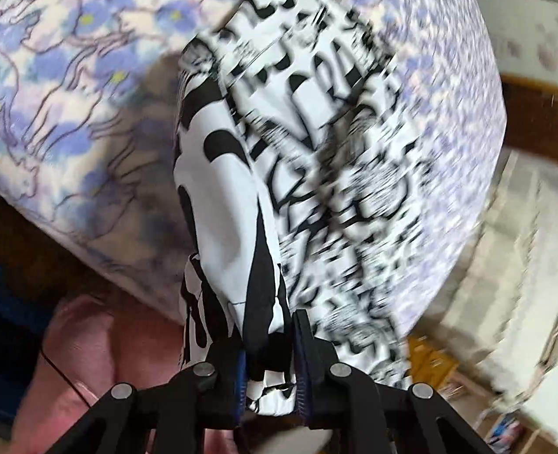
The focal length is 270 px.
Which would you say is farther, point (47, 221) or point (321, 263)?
point (321, 263)

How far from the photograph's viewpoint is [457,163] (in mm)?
769

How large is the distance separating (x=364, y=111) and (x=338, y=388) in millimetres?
411

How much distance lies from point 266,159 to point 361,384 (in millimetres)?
306

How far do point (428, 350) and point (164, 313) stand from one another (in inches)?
61.00

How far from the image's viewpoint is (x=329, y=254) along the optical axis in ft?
1.50

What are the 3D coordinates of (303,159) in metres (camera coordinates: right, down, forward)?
(0.035, -0.095, 0.375)

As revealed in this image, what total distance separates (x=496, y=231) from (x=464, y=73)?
1.09 m

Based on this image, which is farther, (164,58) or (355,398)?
(164,58)

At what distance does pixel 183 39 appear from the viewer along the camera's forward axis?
0.23 meters

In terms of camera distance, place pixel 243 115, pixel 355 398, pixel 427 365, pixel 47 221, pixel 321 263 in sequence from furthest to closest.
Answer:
1. pixel 427 365
2. pixel 321 263
3. pixel 243 115
4. pixel 47 221
5. pixel 355 398

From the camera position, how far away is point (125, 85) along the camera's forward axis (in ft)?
0.70

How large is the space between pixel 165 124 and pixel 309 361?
0.27 meters

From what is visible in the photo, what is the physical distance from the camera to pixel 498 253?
1255 mm

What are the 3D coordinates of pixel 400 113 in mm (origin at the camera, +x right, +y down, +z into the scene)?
(234, -221, 450)

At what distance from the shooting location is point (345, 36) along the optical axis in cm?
35.1

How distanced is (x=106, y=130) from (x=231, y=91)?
14.6 cm

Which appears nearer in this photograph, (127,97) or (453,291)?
(127,97)

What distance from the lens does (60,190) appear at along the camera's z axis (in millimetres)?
204

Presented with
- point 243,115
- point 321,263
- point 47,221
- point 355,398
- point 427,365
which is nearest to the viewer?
point 355,398

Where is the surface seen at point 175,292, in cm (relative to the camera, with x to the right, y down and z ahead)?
(-13.0, 8.1, 31.6)

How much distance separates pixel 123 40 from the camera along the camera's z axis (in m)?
0.19

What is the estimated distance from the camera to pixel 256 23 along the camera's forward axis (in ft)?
0.88
